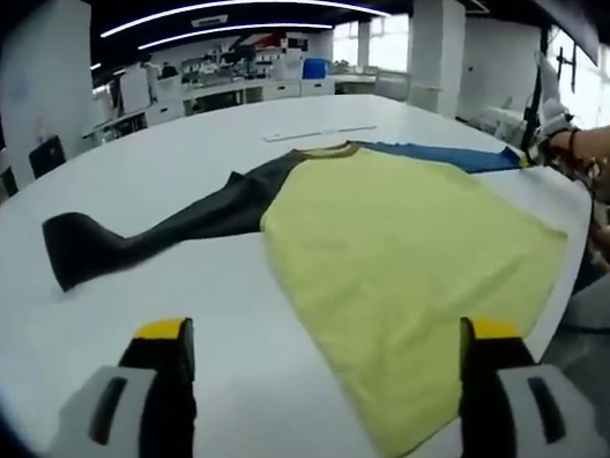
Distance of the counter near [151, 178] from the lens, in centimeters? about 40.9 cm
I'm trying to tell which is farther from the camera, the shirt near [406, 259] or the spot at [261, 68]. the spot at [261, 68]
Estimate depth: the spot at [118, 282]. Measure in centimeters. about 20.9 cm
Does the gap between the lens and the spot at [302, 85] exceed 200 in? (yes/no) no
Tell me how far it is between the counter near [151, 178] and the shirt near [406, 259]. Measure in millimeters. about 461 mm
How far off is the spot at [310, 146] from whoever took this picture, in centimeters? about 48.2 cm
